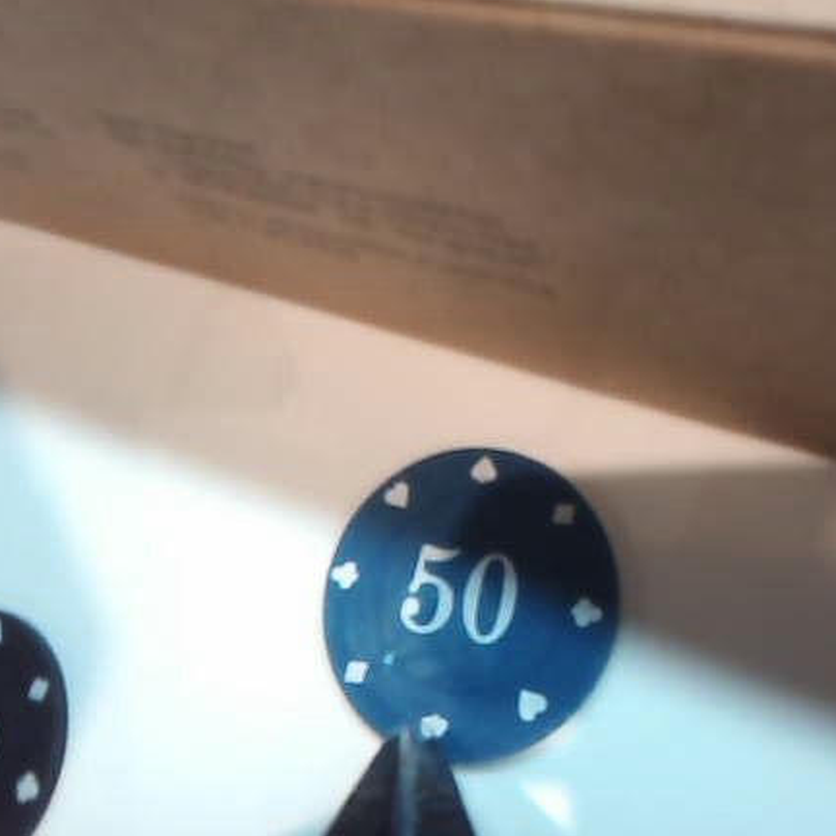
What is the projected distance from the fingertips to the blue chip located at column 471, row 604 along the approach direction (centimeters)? 1.9 cm.
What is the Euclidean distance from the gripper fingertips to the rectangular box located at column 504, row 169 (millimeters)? 61 mm.
